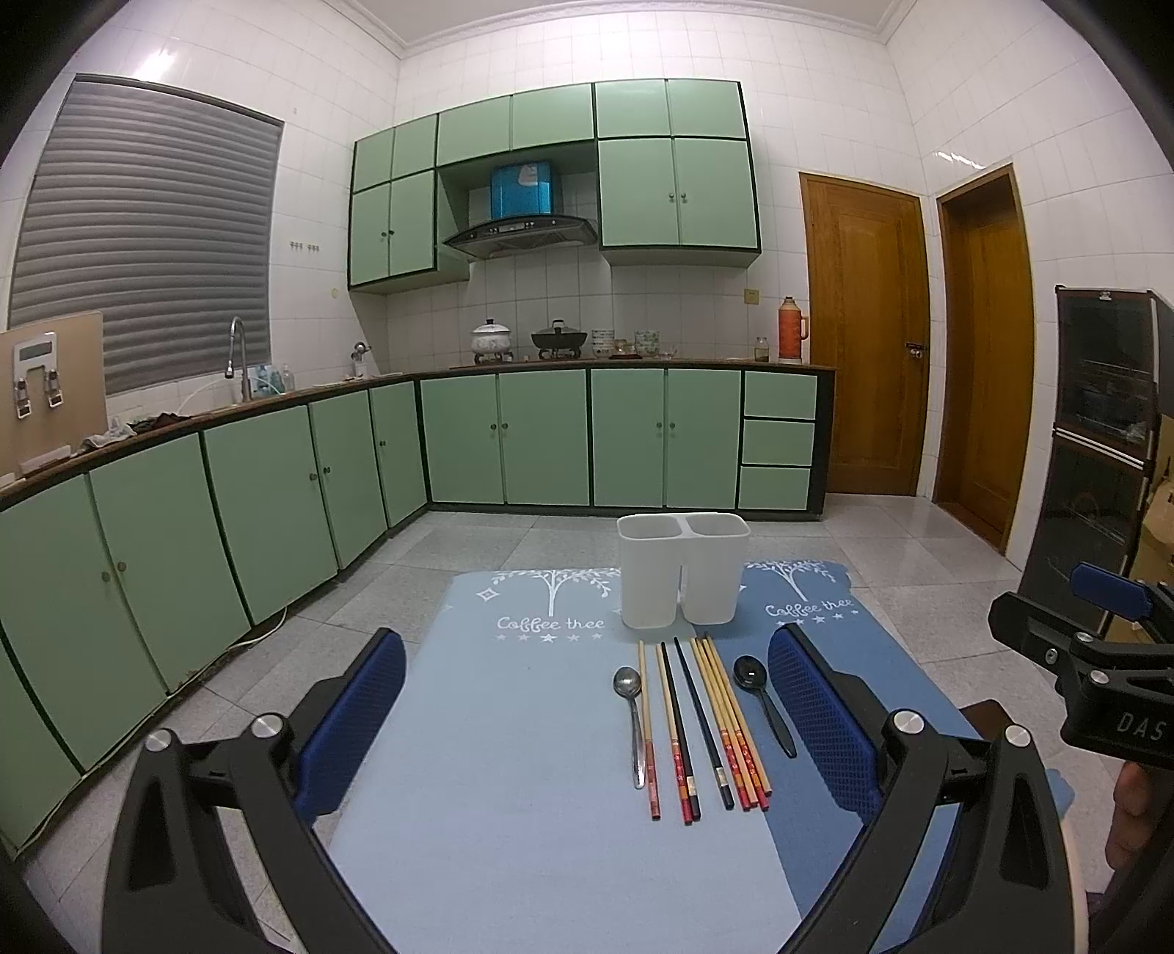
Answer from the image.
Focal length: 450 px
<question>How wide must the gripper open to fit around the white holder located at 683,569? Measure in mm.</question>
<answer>About 145mm.</answer>
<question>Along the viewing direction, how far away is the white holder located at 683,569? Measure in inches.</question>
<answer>About 20.0in.</answer>
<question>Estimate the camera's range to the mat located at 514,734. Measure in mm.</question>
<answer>About 367mm.</answer>
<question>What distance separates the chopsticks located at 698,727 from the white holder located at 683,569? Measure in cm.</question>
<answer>About 19.1cm.</answer>
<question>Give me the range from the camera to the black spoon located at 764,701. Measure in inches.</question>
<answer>About 15.1in.</answer>
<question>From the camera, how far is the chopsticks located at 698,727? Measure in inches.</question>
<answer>About 14.4in.</answer>
